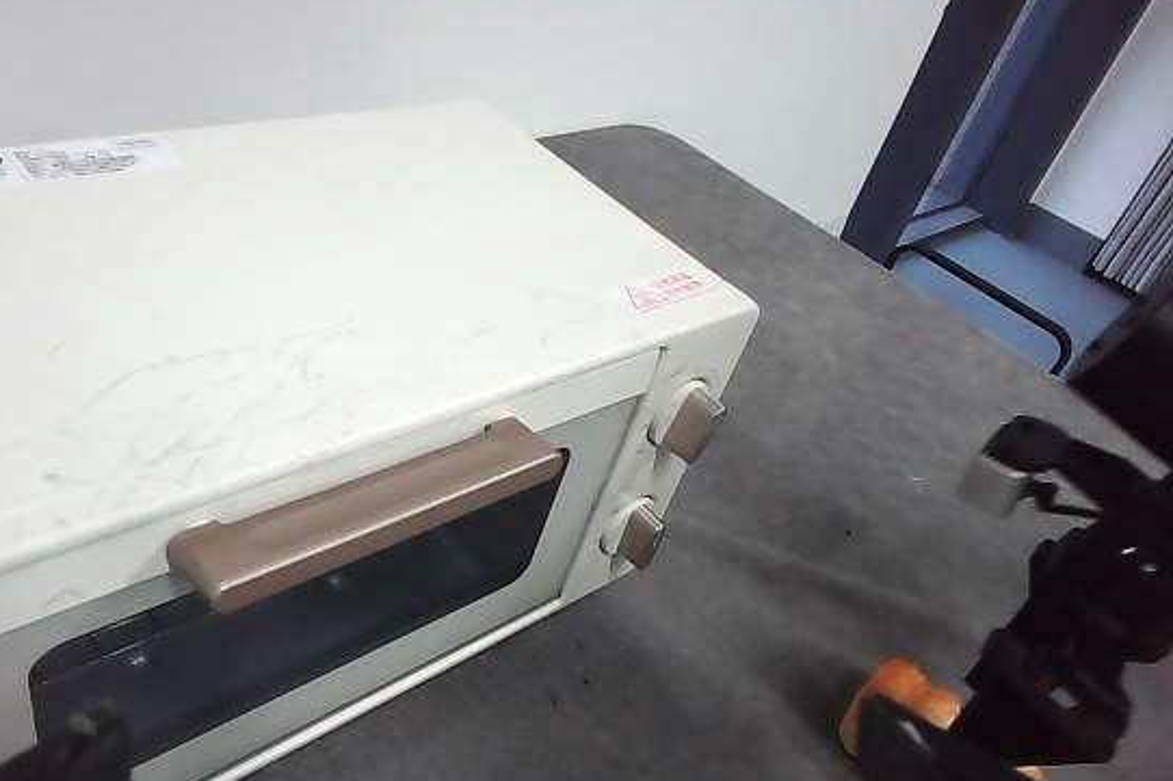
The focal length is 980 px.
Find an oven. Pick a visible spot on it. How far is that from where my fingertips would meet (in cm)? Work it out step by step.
Where the fingertips would meet: at (504, 730), depth ~ 12.3 cm
Oven: at (223, 364), depth ~ 32.4 cm
Ahead = object depth - fingertip depth = 32.4 - 12.3 = 20.1 cm
Right of the fingertips ~ -9.1 cm
Down from the fingertips ~ -7.2 cm
Straight-line distance = sqrt(ahead**2 + right**2 + down**2) = sqrt(20.1**2 + (-9.1)**2 + (-7.2)**2) = 23.2 cm
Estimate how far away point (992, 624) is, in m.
0.63
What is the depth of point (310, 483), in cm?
30.8
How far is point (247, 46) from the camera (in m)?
0.74
